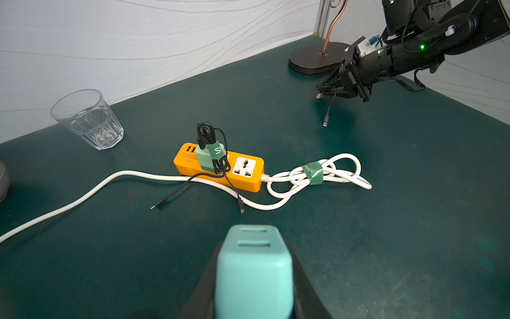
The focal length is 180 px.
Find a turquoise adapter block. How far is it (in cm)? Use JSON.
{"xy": [254, 294], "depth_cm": 6.4}
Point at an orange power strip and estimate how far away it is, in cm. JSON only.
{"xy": [245, 174], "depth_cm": 28.9}
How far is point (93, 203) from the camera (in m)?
0.308
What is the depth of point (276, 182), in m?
0.316
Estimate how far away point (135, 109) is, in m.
0.455
